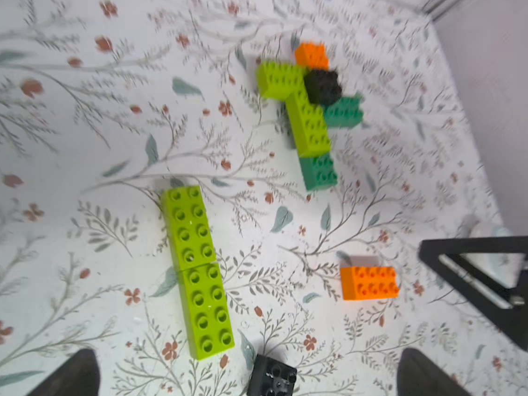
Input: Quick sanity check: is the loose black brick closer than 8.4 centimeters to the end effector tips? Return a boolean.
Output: false
